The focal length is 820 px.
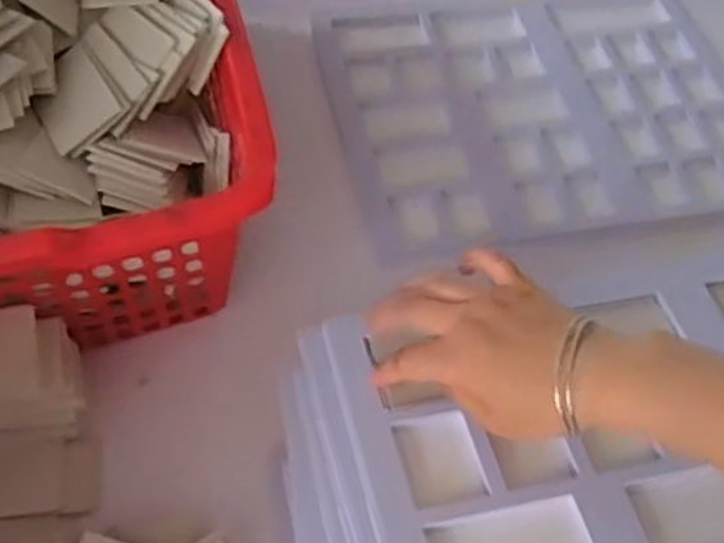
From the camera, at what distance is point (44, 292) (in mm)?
550

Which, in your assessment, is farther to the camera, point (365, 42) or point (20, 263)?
point (365, 42)

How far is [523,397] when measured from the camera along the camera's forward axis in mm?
430

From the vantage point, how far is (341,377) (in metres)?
0.51

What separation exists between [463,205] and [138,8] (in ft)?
1.07

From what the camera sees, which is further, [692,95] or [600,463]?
[692,95]

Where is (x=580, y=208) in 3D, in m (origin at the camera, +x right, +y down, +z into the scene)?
(0.204, -0.059, 0.767)

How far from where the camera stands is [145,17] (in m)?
0.61

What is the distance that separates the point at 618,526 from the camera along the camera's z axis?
45.8cm

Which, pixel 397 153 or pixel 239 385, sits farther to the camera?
pixel 397 153

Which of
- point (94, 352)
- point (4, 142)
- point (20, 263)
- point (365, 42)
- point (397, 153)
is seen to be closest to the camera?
point (20, 263)

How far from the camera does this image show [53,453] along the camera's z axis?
1.868 ft

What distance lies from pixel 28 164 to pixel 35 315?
0.333 ft

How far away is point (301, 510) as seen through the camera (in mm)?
498

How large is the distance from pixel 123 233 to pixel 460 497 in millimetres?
250

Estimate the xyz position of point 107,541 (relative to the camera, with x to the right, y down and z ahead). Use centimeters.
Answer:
(-15.7, 16.7, 50.2)

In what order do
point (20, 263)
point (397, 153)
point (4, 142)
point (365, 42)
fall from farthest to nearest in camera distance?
1. point (365, 42)
2. point (397, 153)
3. point (4, 142)
4. point (20, 263)

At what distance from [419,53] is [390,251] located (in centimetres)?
27.2

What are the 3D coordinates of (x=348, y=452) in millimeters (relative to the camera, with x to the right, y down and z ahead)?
(-8, 107, 483)

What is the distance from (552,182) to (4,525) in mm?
540

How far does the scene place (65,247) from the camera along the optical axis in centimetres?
47.3

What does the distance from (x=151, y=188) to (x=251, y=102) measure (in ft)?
0.30

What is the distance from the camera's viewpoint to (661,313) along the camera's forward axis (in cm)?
55.7
